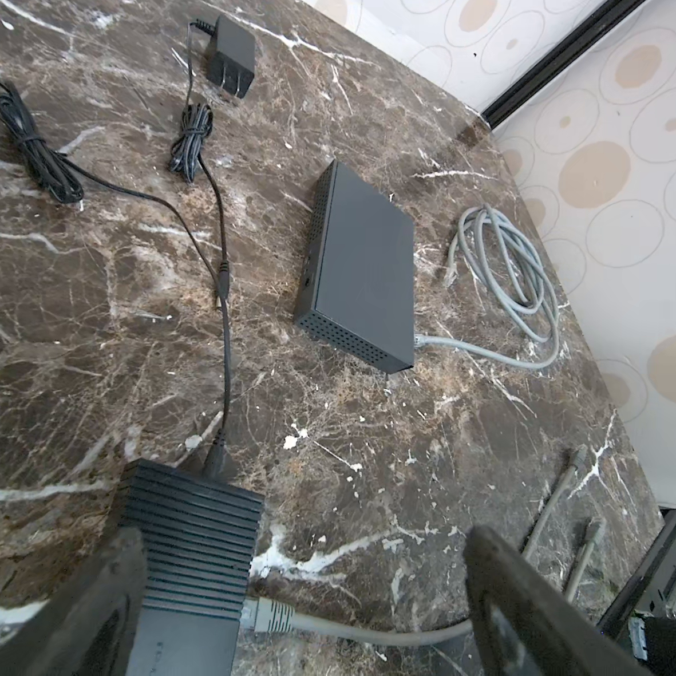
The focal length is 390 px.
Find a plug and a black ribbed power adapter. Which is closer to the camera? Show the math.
Plug: at (230, 52), depth ≈ 31.6 cm
Black ribbed power adapter: at (196, 517), depth ≈ 17.7 cm
Compare the depths: 17.7 < 31.6
Answer: black ribbed power adapter
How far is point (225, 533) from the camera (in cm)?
18.1
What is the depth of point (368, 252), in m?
0.33
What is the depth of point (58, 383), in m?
0.19
